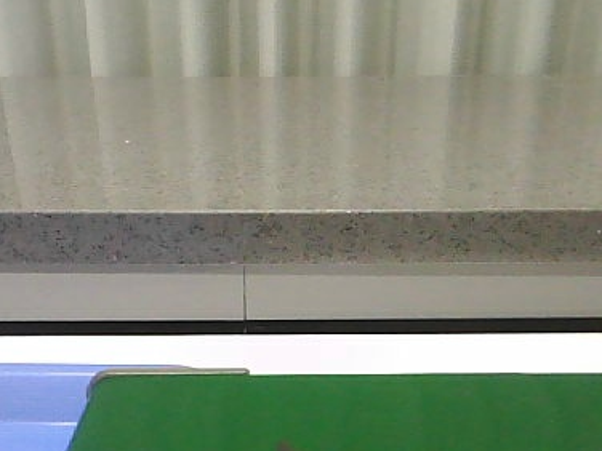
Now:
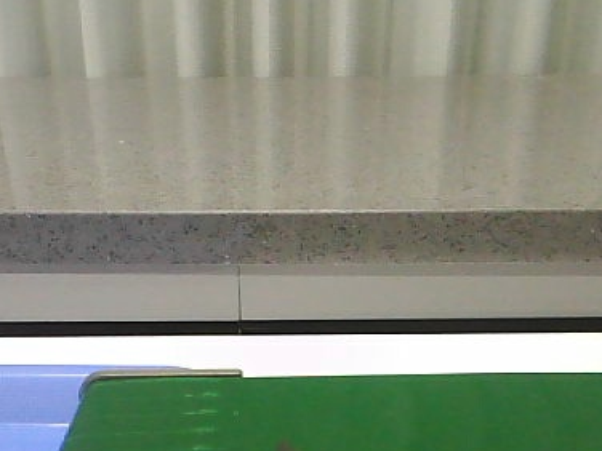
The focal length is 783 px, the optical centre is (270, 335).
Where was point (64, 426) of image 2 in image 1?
[72, 424]
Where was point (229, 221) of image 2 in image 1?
[235, 221]
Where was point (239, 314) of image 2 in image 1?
[245, 313]
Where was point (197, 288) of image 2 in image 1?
[203, 288]
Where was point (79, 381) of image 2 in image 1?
[86, 380]
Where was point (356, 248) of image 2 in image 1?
[361, 248]
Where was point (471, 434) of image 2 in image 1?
[478, 433]
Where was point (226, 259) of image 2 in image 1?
[232, 259]
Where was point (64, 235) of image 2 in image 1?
[70, 235]
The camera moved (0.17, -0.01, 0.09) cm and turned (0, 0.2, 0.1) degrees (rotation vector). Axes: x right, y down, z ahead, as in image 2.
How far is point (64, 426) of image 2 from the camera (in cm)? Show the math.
Same point in image 1: (72, 424)
Lens distortion: small
Without the rotation = (72, 424) rotated by (0, -0.2, -0.1) degrees = (69, 424)
Shift in x = 69 - 64 = 5 px, too small to triangulate
Depth by eye ≈ 46.0 cm
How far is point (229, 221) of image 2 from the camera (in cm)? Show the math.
Same point in image 1: (235, 221)
Lens distortion: small
Without the rotation = (235, 221) rotated by (0, -0.2, -0.1) degrees = (232, 221)
Shift in x = 232 - 229 = 3 px, too small to triangulate
Depth by eye ≈ 53.7 cm
